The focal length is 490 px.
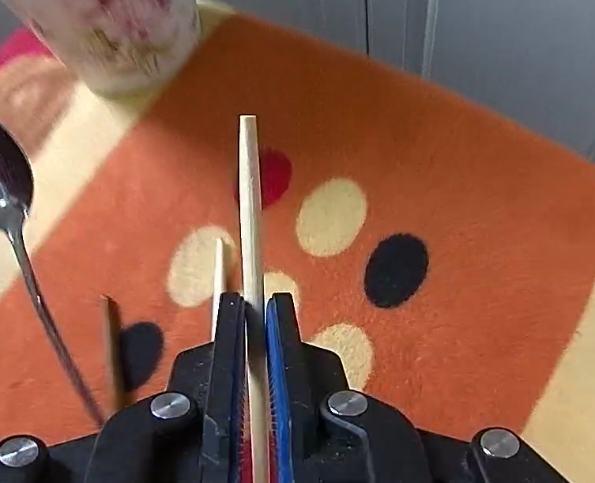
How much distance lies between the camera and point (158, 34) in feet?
0.813

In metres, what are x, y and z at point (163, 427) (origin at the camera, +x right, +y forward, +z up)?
(-0.022, 0.076, -0.032)

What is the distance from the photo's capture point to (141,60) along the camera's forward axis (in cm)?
25.7

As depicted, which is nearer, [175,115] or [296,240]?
[296,240]

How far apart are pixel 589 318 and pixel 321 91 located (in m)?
0.186

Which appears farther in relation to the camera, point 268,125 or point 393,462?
point 268,125

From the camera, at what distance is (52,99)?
0.291 meters

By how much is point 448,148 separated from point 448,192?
2.6 cm

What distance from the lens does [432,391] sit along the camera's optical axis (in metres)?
0.198

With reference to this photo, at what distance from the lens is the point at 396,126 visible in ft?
0.816

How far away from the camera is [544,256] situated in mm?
213

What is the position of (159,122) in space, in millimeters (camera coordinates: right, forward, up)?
(-80, 269, 68)

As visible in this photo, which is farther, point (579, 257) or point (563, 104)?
point (563, 104)

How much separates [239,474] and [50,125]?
0.280 m

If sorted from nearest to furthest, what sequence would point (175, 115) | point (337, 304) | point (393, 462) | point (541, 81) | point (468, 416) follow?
1. point (393, 462)
2. point (468, 416)
3. point (337, 304)
4. point (175, 115)
5. point (541, 81)

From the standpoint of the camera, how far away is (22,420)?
0.209 metres

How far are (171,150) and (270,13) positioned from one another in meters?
0.556

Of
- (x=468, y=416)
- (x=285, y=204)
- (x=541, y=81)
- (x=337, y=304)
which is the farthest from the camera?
(x=541, y=81)

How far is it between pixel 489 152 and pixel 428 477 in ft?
0.665

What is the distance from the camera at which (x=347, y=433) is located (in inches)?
3.17

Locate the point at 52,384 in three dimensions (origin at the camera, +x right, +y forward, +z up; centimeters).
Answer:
(-12.0, 21.5, -7.5)

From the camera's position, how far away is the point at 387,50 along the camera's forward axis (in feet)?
2.109

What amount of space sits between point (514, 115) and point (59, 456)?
0.654 meters
